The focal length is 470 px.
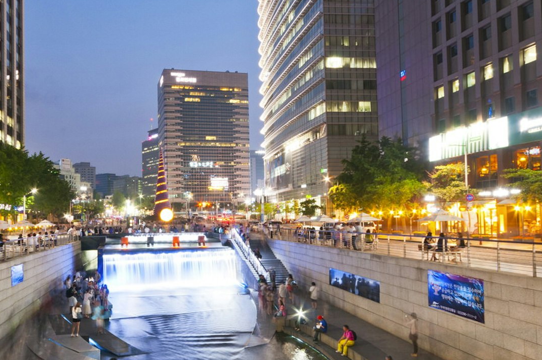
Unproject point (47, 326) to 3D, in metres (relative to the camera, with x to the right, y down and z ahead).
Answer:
(-11.47, 7.58, 22.31)

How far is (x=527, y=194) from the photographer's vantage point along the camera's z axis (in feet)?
108

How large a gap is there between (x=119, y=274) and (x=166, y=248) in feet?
22.7

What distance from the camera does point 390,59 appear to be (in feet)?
245

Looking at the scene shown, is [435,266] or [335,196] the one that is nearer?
[435,266]

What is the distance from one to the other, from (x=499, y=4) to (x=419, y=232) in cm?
2355

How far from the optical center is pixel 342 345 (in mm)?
20699

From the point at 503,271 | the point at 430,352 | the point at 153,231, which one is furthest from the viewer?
the point at 153,231

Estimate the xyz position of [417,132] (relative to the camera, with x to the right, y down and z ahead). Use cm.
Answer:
(1823, -610, 6420)

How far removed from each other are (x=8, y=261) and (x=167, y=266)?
21561 millimetres

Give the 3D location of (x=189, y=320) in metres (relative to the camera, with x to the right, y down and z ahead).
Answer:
(-4.98, 8.39, 27.29)

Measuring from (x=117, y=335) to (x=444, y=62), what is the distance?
4816 cm

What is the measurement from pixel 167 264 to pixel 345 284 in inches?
812

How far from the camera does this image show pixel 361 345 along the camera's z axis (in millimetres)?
20925

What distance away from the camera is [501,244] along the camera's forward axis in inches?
1254

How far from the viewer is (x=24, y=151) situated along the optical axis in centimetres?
6458

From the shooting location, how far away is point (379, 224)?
55.9 m

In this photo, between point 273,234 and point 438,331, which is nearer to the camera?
point 438,331

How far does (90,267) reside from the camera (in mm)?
47324

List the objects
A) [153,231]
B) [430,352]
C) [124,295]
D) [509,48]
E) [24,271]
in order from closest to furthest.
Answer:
[430,352]
[24,271]
[124,295]
[509,48]
[153,231]

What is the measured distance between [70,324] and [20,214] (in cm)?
5219

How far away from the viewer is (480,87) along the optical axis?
50509 millimetres

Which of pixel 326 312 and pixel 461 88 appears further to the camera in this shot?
pixel 461 88
